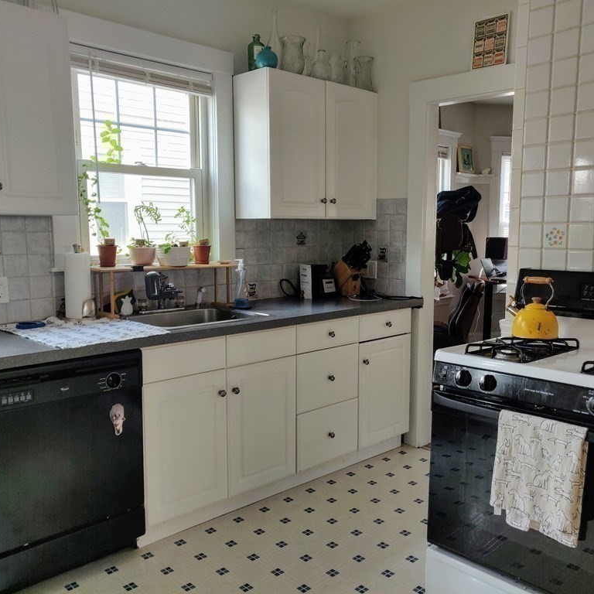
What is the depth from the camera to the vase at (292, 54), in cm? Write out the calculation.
Edges: (293, 35), (292, 73)
Actual span across the line of sight ≈ 21.2 cm
Apparent span = √((293 - 292)² + (73 - 35)²) = 38 px
Focal length ≈ 570 px
Distance = focal length · actual span / apparent span = 570 · 21.2 / 38 = 318.0 cm
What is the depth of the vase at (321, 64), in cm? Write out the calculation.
Edges: (320, 49), (320, 79)
Actual span across the line of sight ≈ 18.0 cm
Apparent span = 79 - 49 = 30 px
Distance = focal length · actual span / apparent span = 570 · 18.0 / 30 = 342.0 cm
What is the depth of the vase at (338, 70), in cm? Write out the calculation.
Edges: (338, 54), (336, 82)
Actual span across the line of sight ≈ 17.2 cm
Apparent span = √((338 - 336)² + (82 - 54)²) = 28 px
Distance = focal length · actual span / apparent span = 570 · 17.2 / 28 = 350.1 cm
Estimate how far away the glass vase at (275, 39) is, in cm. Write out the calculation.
Edges: (275, 10), (280, 61)
Actual span across the line of sight ≈ 28.7 cm
Apparent span = √((280 - 275)² + (61 - 10)²) = 51 px
Distance = focal length · actual span / apparent span = 570 · 28.7 / 51 = 320.8 cm
